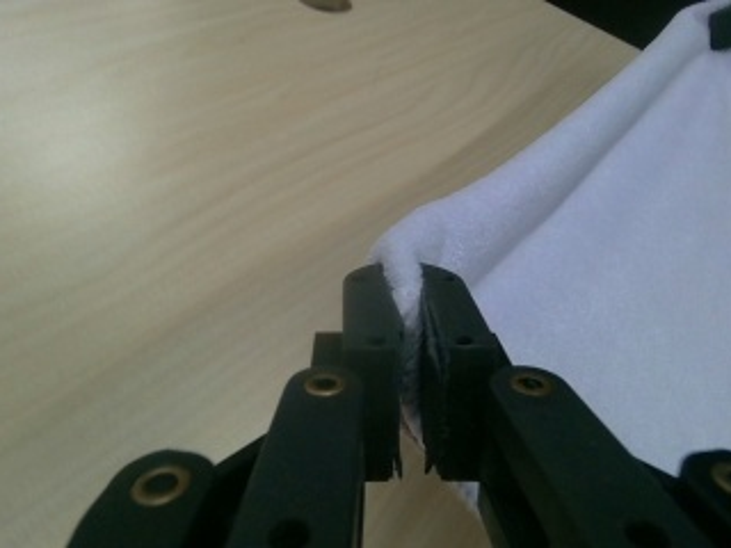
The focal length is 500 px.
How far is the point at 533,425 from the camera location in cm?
6.1

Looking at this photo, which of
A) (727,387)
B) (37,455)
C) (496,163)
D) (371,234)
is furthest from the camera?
(496,163)

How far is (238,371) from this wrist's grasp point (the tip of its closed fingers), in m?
0.100

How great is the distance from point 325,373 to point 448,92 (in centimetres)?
33.6

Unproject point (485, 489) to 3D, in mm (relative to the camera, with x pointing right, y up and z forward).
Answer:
(18, -32, 73)

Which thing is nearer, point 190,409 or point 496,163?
point 190,409

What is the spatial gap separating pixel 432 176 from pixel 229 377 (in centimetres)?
17.3

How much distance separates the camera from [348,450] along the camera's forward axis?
0.058 metres

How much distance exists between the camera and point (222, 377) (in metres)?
0.187

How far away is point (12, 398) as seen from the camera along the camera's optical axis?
16.4 cm

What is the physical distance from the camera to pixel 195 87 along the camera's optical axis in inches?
11.76

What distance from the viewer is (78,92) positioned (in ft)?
0.890

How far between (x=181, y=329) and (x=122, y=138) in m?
0.124

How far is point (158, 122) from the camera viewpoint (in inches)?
10.70

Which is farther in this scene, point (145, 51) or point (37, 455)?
point (145, 51)

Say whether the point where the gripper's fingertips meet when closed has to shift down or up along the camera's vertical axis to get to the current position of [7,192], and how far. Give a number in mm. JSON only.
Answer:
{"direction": "up", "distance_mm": 44}

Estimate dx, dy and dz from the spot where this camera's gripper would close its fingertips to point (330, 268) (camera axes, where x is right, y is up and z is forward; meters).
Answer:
(-0.023, 0.010, 0.120)

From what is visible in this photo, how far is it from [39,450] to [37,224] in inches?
4.02

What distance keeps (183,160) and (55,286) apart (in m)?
0.094

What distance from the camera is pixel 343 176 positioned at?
0.279 meters

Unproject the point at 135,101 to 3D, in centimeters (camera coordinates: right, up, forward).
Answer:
(-13.1, 9.8, 27.8)

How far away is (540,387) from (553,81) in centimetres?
41.3

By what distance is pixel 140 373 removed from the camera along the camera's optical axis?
0.180m

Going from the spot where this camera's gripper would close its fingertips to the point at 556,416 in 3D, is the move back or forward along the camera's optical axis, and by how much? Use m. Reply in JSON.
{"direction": "back", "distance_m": 0.051}

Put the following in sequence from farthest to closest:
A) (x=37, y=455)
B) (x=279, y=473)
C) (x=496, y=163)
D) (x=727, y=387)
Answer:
(x=496, y=163), (x=727, y=387), (x=37, y=455), (x=279, y=473)

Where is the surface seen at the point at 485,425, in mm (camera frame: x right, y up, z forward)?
(18, -23, 75)

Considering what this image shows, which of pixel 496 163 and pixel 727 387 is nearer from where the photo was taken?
pixel 727 387
